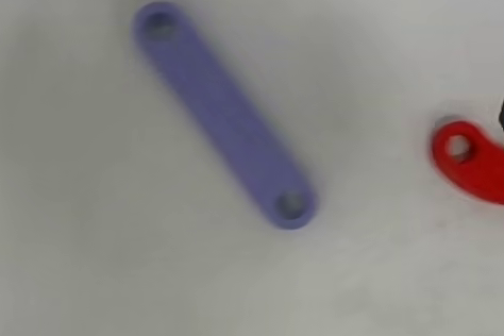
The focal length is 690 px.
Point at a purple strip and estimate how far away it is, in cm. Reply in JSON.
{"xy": [236, 129], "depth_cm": 22.4}
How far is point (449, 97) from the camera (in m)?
0.234
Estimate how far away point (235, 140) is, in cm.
22.4
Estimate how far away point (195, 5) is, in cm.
23.5
